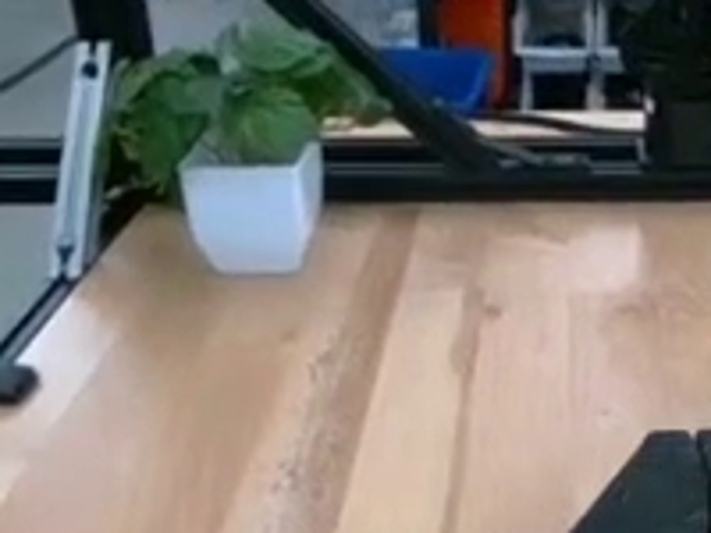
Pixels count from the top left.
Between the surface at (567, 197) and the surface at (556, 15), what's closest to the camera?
The surface at (567, 197)

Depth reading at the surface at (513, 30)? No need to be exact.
~259 centimetres

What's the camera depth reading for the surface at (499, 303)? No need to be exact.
~63 centimetres

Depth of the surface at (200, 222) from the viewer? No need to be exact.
~67 centimetres

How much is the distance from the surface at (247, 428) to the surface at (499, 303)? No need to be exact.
~16 centimetres

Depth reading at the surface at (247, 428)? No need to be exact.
~54 centimetres

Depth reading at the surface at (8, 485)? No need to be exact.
~52 centimetres

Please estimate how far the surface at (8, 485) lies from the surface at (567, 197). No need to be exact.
~39 centimetres

